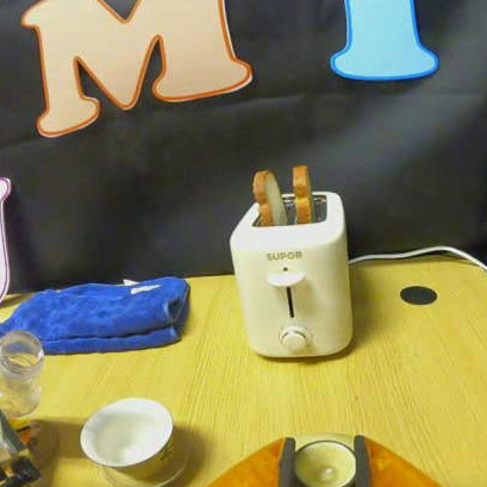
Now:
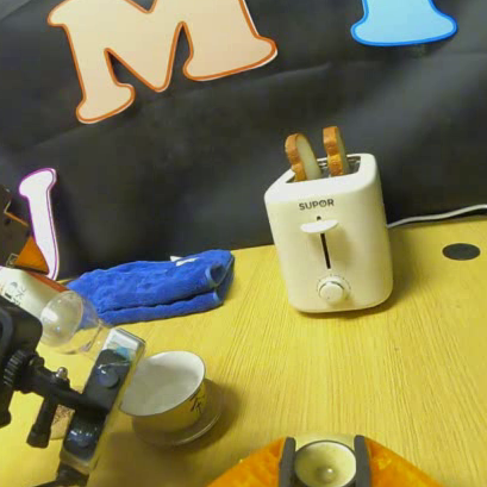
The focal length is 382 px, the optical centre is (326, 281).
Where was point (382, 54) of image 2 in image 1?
[359, 87]
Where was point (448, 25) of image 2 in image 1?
[430, 62]
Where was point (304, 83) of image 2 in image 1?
[275, 113]
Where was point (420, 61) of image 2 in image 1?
[397, 98]
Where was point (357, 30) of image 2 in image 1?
[337, 61]
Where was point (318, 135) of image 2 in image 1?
[287, 174]
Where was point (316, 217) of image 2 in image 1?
[282, 268]
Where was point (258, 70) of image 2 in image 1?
[230, 95]
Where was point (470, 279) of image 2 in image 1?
[427, 325]
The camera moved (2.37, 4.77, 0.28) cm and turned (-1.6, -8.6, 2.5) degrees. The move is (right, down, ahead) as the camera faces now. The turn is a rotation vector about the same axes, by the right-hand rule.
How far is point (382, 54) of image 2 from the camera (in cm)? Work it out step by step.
In image 1: (359, 87)
Lens distortion: too large to triangulate
Estimated depth ~ 50.0 cm
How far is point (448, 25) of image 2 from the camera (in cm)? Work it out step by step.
In image 1: (430, 62)
Lens distortion: too large to triangulate
Estimated depth ~ 44.9 cm
